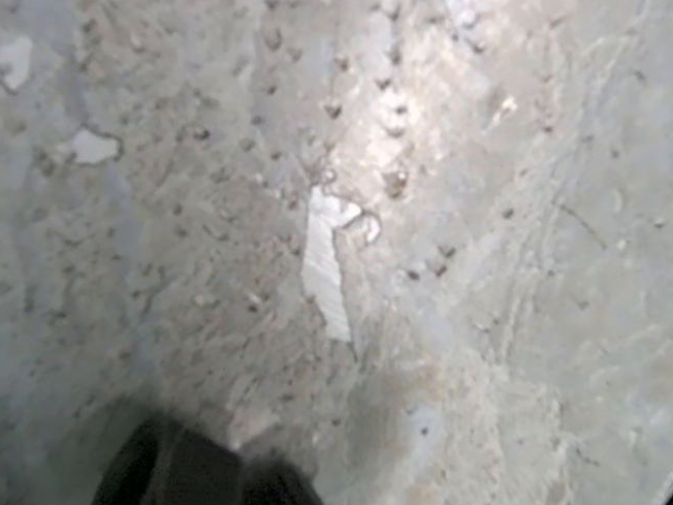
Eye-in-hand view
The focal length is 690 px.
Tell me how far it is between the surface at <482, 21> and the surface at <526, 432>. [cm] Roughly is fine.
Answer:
Best guess: 7 cm.
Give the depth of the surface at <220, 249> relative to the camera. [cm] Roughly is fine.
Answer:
Somewhere near 10 cm.
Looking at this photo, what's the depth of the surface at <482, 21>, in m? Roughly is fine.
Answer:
Maybe 0.09 m.
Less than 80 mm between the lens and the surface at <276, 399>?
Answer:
nope
